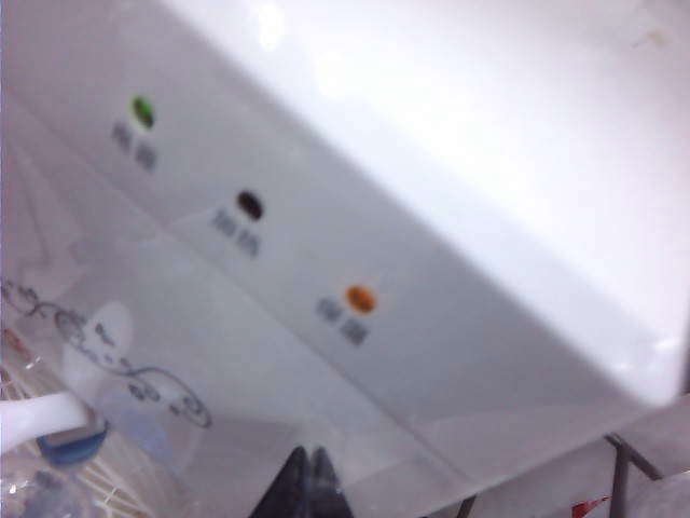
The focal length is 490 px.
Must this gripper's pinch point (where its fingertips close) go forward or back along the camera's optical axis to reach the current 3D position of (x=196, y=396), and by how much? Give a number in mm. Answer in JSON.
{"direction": "forward", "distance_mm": 24}

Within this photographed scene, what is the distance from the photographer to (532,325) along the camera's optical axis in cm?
6.3

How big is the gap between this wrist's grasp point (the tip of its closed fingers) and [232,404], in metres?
0.026

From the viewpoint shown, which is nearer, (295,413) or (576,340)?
(576,340)

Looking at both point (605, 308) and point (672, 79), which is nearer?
point (605, 308)

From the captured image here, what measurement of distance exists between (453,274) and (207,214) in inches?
1.66

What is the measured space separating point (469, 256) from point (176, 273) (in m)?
0.058

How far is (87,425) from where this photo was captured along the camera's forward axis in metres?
0.188

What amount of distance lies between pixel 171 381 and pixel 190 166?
0.066 metres

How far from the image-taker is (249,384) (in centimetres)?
10.4

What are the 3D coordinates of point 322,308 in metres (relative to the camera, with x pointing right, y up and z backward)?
(-0.005, -0.008, -0.079)

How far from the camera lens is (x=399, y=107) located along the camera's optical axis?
73 millimetres

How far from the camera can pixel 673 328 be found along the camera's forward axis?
0.070 m

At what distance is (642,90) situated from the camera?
0.421 feet

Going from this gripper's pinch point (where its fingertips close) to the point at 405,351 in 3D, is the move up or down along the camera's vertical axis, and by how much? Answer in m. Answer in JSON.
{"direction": "up", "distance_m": 0.023}

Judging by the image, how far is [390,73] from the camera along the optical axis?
0.255 feet

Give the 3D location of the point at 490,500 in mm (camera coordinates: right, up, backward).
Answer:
(146, -256, -520)

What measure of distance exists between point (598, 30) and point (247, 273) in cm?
12.9

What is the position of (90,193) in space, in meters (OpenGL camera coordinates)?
(-0.051, 0.012, -0.096)

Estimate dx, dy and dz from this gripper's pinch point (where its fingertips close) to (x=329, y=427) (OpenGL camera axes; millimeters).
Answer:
(5, 3, -1)

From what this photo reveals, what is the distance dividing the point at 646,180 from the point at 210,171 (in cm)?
8.1

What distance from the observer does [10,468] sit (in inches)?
7.09

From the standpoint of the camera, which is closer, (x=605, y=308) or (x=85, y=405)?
(x=605, y=308)

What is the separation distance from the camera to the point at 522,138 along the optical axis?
8.4 cm

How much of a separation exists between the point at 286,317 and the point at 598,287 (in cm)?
4.9

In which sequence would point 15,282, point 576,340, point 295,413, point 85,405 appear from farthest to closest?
point 85,405 > point 15,282 > point 295,413 > point 576,340

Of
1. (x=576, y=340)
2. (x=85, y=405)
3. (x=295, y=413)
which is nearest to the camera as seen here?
(x=576, y=340)
